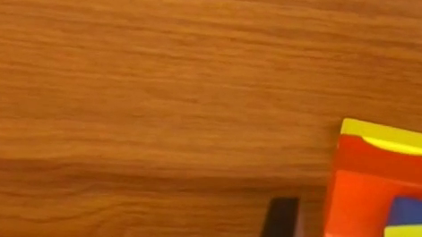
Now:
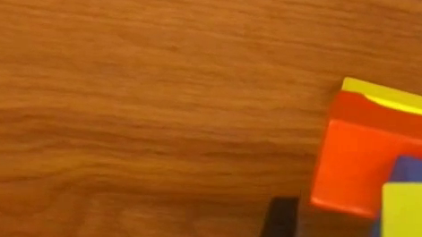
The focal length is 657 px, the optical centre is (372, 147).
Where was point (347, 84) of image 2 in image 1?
[346, 125]
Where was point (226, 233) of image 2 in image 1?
out of view
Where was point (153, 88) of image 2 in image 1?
[176, 134]
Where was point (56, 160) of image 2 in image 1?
[92, 201]
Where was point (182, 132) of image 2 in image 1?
[202, 171]
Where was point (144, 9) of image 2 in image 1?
[166, 67]
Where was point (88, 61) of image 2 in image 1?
[118, 114]
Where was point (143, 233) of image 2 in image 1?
out of view
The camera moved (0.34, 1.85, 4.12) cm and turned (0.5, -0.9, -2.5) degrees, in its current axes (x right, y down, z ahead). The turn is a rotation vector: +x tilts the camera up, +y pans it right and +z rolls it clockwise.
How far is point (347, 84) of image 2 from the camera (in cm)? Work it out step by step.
Same point in image 1: (346, 125)
Lens distortion: small
Without the rotation = (346, 125) rotated by (-0.5, 0.9, 2.5) degrees = (357, 130)
Parallax in y = 130 - 84 = 46 px
Pixels from centre = 130 - 147 = -17 px
Depth = (focal length * move down - pixels from centre * move ahead) / parallax = (657 * 1.85 - (-17) * 4.12) / 46 = (1215.45 - (-70.04)) / 46 = 1285.49 / 46 = 27.9 cm
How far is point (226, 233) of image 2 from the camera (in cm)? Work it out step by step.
Same point in image 1: out of view, so can't triangulate
Depth ≈ 30.8 cm
